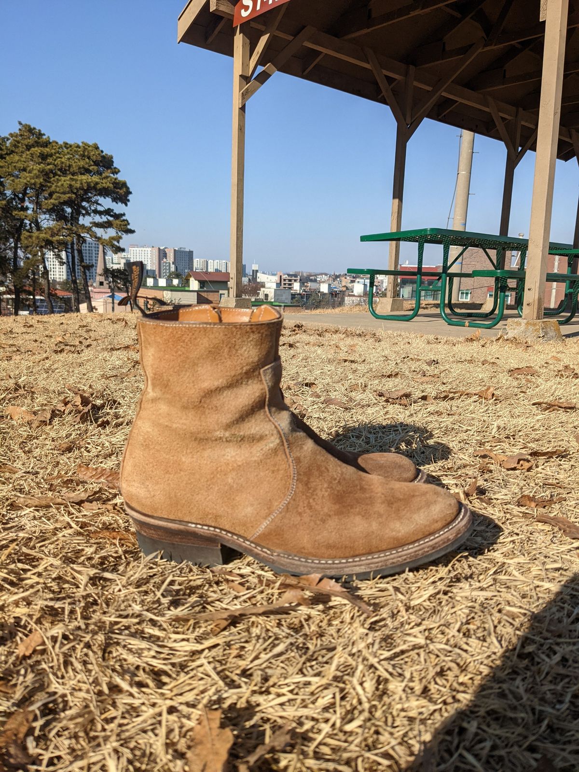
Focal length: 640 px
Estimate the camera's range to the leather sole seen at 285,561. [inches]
It's about 20.6 inches away.
